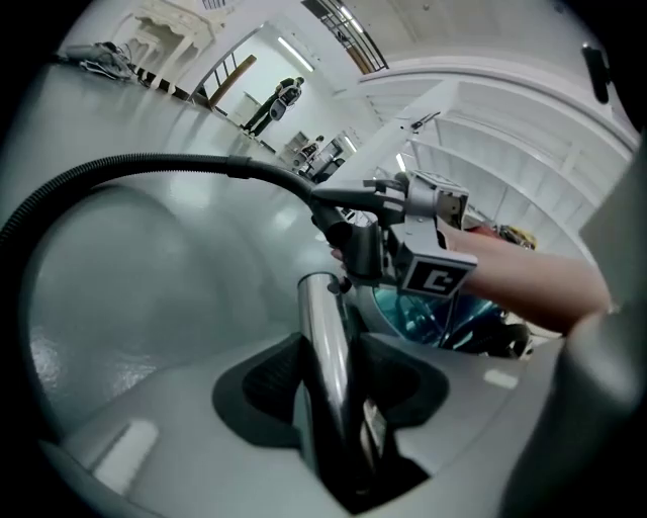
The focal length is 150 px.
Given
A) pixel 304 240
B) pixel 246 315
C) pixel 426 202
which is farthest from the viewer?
pixel 304 240

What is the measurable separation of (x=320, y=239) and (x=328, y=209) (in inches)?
21.93

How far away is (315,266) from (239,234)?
0.249 meters

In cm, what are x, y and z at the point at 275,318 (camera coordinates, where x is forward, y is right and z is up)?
(22.7, -8.3, -9.6)

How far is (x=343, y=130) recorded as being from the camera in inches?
159.29

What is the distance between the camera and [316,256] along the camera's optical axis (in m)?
0.541

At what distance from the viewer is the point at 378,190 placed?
6.28 inches

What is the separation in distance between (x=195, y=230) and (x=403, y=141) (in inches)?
67.69

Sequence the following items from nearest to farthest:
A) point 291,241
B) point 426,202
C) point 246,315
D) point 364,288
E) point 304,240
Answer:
point 426,202 → point 246,315 → point 364,288 → point 291,241 → point 304,240

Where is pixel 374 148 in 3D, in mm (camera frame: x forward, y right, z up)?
(1220, 442, 1037)

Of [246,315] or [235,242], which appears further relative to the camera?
[235,242]

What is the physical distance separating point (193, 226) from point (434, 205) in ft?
1.131

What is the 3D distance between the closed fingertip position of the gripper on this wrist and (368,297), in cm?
26.5

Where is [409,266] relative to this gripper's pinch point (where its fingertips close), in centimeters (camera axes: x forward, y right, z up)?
(0.1, 5.7, 4.7)

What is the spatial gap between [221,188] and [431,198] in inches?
19.14

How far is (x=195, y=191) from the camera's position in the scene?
0.266m

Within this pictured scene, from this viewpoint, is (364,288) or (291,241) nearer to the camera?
(364,288)

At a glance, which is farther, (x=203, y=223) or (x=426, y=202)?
(x=203, y=223)

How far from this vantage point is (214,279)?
0.189 m

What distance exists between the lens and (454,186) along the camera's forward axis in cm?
13.2

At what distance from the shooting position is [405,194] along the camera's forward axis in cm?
15.3

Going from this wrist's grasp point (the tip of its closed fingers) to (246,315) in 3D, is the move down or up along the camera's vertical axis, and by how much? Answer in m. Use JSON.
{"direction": "down", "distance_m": 0.026}

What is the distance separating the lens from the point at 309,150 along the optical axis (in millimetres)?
3400

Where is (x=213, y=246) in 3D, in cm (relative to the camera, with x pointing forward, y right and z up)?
(22.6, -19.5, 2.0)

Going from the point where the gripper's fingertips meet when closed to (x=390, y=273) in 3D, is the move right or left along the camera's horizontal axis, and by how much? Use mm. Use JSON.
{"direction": "right", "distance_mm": 59}

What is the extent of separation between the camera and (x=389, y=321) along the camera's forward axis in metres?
0.299

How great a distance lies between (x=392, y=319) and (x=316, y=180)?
272.6cm
